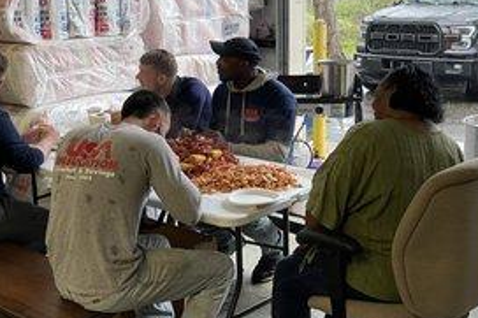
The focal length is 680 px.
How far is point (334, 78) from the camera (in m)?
4.910
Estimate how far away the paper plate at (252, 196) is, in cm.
266.4
